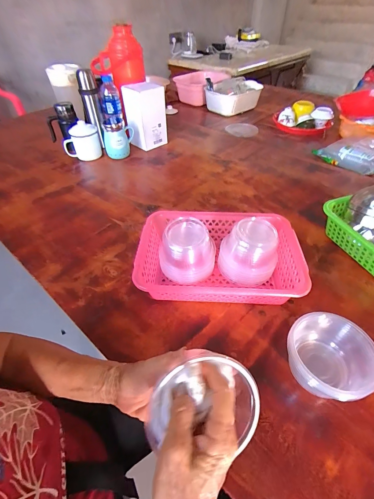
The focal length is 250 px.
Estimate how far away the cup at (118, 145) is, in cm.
92.3
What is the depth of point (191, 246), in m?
0.467
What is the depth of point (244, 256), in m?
0.458
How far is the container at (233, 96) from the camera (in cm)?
130.5
